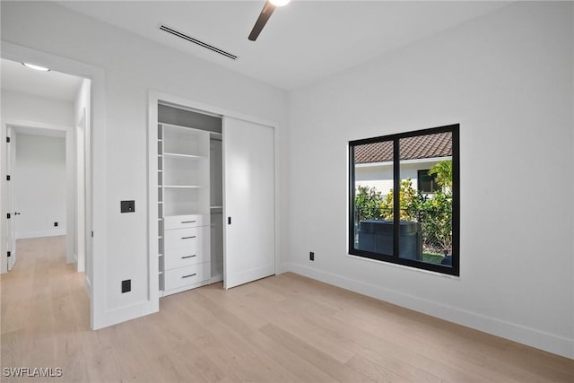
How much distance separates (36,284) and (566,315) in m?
5.73

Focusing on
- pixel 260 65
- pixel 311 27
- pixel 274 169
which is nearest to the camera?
pixel 311 27

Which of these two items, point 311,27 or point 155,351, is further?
point 311,27

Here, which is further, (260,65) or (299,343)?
(260,65)

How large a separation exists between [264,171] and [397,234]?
2.03 m

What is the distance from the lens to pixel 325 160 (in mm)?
3676

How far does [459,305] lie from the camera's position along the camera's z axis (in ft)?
8.13

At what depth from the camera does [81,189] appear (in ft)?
12.9

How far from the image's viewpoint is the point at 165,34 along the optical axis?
2645mm

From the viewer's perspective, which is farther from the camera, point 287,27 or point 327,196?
point 327,196

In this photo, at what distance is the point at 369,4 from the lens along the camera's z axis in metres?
2.21

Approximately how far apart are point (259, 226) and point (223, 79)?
6.84 ft

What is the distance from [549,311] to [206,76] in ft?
13.4

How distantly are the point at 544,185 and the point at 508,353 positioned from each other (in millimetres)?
1365

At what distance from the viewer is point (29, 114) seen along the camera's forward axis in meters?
4.13

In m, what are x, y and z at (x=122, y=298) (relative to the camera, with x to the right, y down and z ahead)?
(-1.62, 1.05, 2.53)

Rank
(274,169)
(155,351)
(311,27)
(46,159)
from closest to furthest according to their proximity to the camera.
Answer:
(155,351) → (311,27) → (274,169) → (46,159)

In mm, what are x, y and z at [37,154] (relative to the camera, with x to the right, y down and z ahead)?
(-6659, -980, 6852)

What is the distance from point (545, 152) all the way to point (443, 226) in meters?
1.07

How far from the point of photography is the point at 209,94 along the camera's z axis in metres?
3.23

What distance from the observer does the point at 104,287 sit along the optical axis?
2424 millimetres

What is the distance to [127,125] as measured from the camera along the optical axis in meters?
2.59

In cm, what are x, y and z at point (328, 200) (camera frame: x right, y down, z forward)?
(59, 13, 363)
